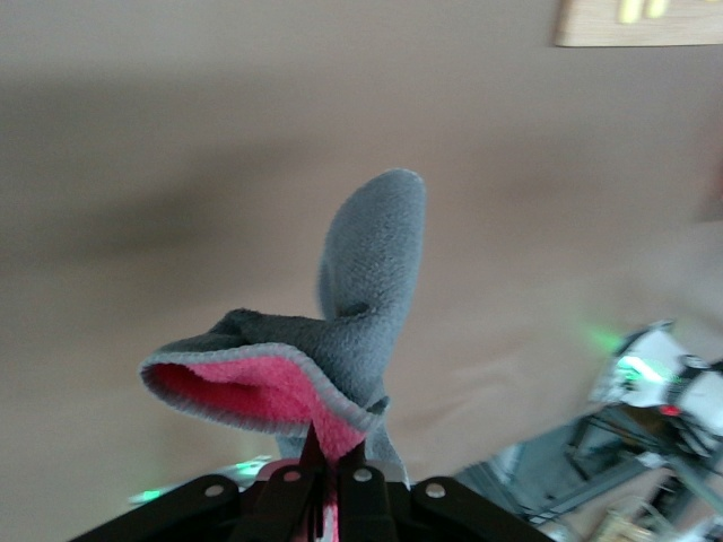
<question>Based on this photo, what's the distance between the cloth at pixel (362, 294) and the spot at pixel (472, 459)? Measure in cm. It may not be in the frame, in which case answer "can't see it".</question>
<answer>The distance is about 99.4 cm.</answer>
